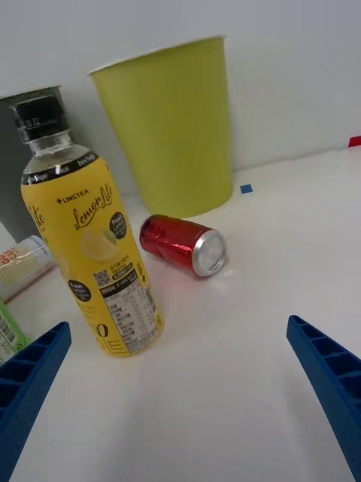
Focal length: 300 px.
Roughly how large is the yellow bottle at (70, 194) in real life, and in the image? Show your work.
Real size ≈ 20.3 cm
Edge pixels: (33, 99), (132, 354)
Size in pixels = sqrt((132 - 33)^2 + (354 - 99)^2) = 274 px
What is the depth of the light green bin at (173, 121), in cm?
40.7
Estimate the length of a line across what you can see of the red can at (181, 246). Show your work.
Real size ≈ 5.1 cm
Edge pixels: (174, 263), (192, 222)
Size in pixels = sqrt((192 - 174)^2 + (263 - 222)^2) = 45 px
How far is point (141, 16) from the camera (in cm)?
47.3
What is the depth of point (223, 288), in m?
0.306
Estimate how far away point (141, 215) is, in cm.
52.1
